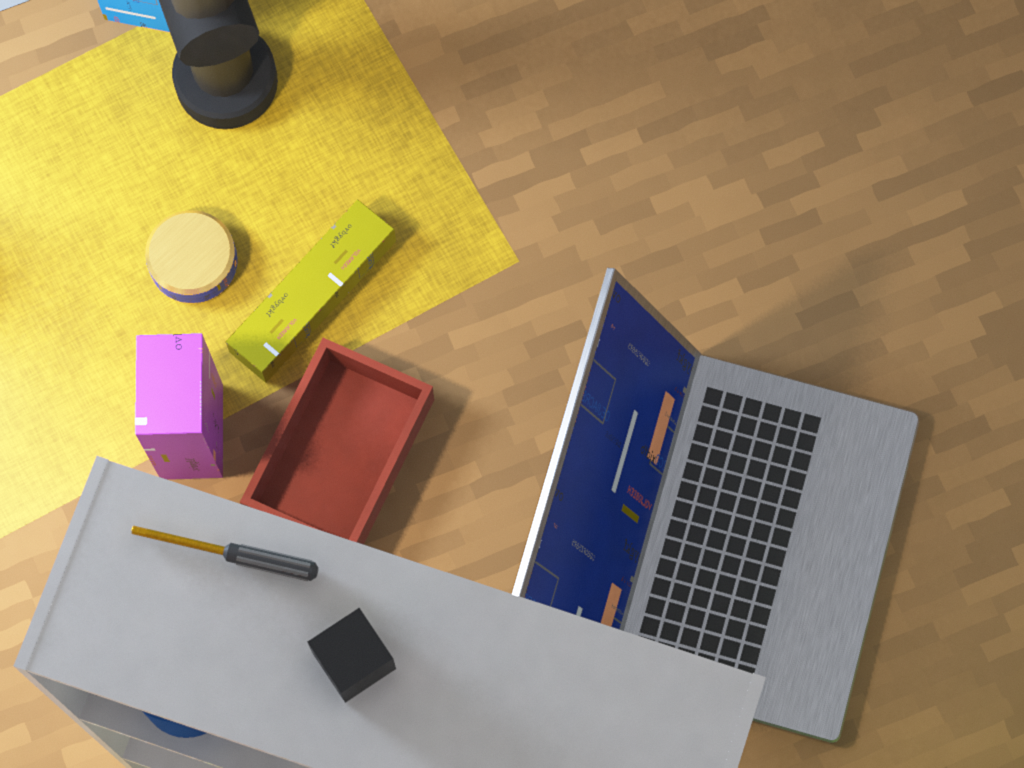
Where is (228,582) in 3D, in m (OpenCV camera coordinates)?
(-0.190, 0.133, 1.706)

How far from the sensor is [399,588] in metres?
1.704

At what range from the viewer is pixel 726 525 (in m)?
2.365

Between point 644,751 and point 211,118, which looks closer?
point 644,751

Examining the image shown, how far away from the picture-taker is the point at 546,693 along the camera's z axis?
5.527ft

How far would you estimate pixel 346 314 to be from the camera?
2.437 meters

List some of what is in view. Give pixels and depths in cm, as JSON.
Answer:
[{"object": "screwdriver", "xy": [243, 555], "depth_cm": 169.7}, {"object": "tray", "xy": [340, 443], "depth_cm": 239.8}]

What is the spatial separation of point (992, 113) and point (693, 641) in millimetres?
607

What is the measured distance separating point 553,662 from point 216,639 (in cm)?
22.5

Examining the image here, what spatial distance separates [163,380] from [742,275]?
1.884 ft

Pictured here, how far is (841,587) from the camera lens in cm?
235.0

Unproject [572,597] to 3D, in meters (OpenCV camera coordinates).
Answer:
(0.053, 0.188, 2.248)

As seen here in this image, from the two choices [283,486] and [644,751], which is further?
[283,486]

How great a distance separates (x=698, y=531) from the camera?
7.755ft

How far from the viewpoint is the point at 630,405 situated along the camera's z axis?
2.303 m

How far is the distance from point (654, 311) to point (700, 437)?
141 mm

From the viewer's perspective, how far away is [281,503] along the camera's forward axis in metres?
2.383

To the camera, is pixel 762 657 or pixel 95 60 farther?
pixel 95 60
